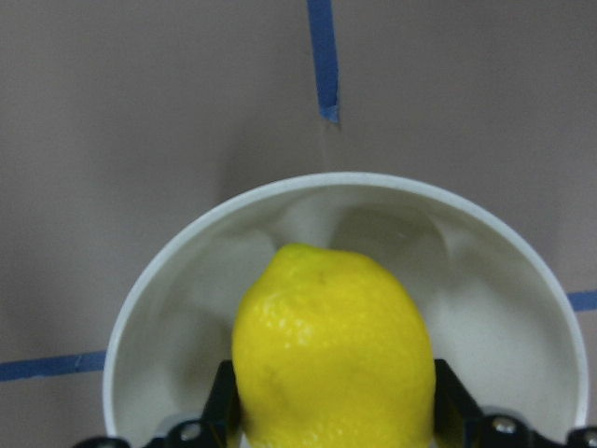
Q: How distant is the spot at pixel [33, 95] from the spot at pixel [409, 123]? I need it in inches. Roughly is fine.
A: roughly 6 in
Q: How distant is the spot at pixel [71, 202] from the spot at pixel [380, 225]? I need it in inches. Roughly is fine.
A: roughly 5 in
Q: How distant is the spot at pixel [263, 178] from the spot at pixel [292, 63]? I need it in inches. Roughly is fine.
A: roughly 2 in
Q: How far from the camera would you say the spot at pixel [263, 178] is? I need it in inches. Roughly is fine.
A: roughly 8 in
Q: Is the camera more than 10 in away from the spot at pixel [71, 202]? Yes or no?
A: no
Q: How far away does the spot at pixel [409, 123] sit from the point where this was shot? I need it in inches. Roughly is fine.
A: roughly 7 in
